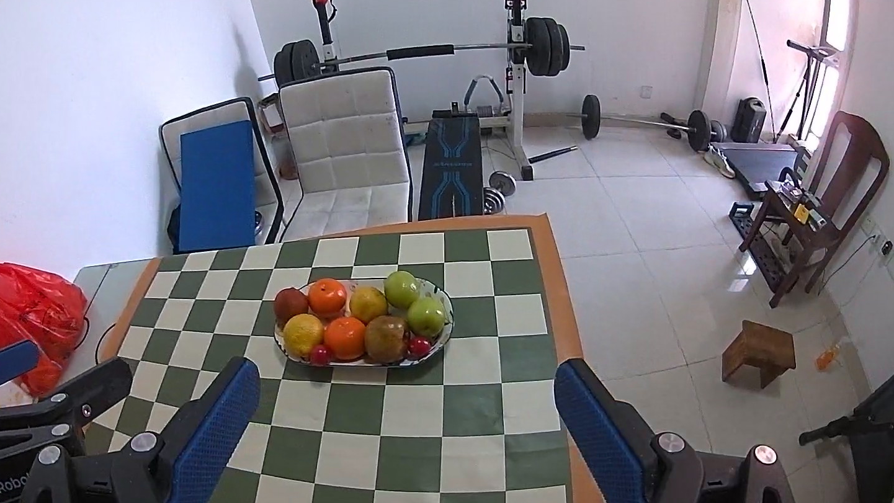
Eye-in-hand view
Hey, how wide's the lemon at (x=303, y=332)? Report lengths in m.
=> 0.06
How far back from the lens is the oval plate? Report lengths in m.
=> 0.58
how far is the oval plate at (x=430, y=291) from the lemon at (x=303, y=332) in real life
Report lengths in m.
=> 0.20
